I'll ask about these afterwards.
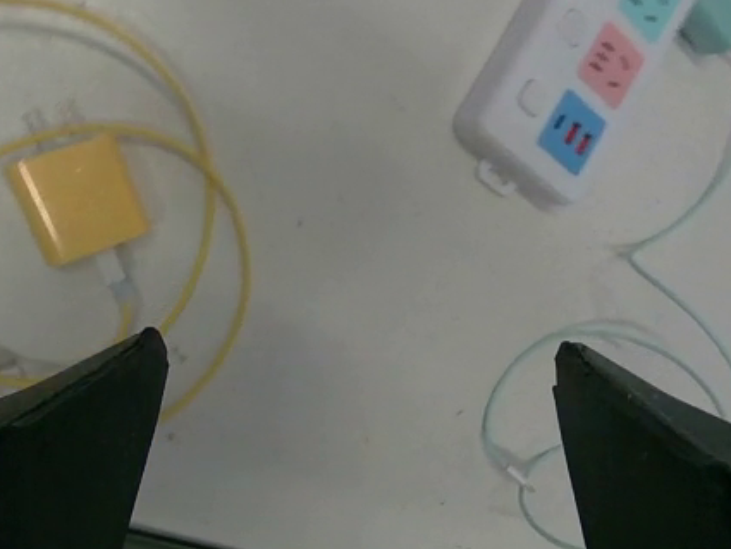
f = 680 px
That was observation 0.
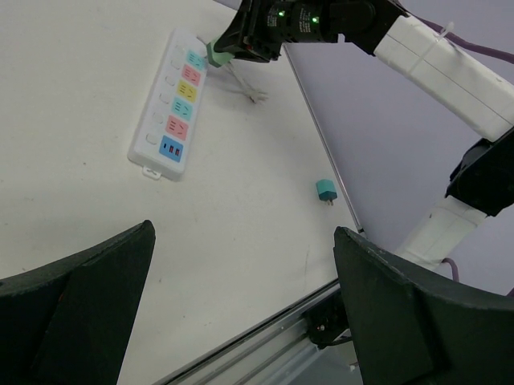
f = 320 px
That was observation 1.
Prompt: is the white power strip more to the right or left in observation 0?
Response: right

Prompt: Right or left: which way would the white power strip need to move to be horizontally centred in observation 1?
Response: right

